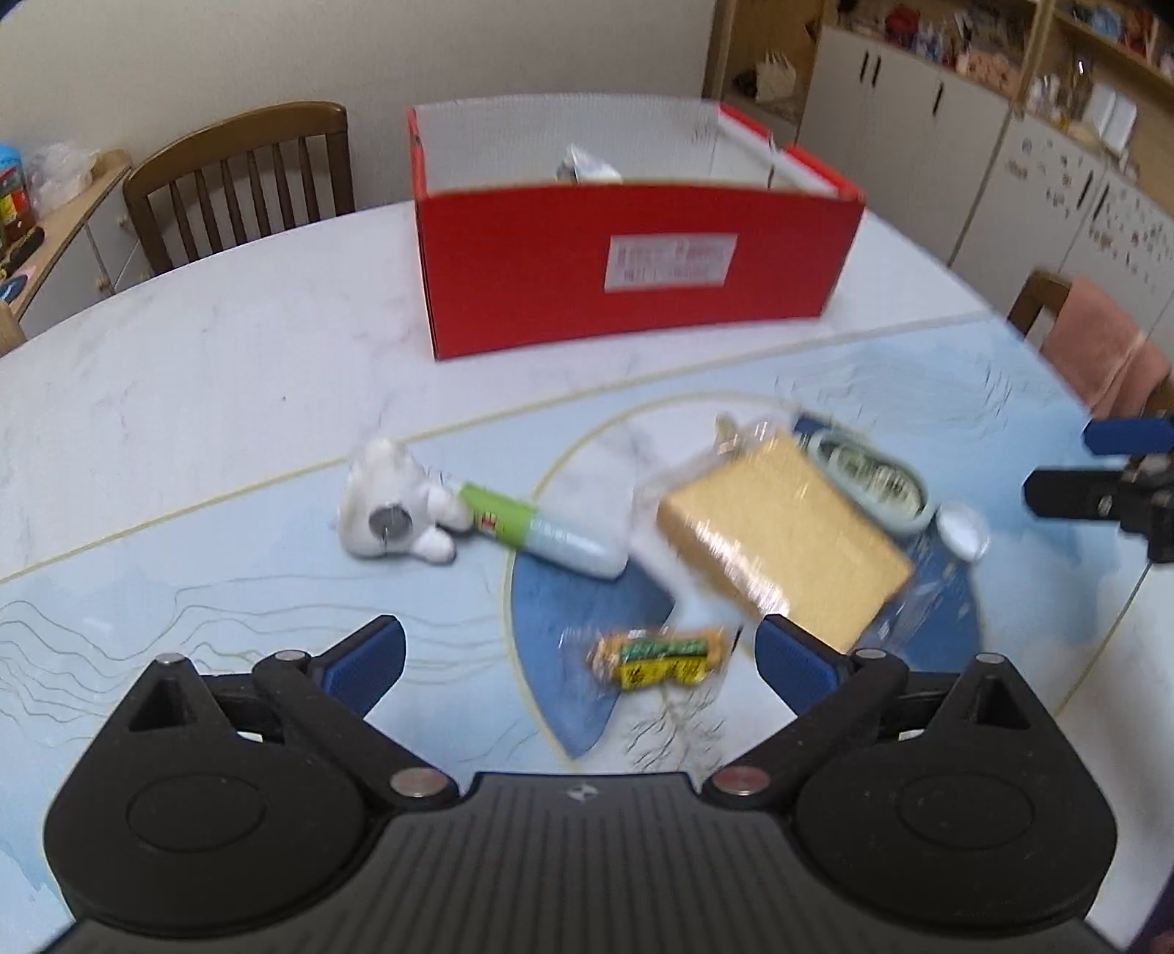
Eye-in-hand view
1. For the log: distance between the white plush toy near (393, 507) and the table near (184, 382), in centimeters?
roughly 23 centimeters
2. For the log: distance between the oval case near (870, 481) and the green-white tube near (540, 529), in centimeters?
roughly 18 centimeters
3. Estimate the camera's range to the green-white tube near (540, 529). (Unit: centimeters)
24 centimeters from the camera.
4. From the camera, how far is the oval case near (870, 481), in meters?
I'd say 0.27 meters.
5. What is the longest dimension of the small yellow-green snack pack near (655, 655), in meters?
Roughly 0.06 meters at its longest.
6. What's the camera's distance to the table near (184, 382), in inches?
It's about 12 inches away.
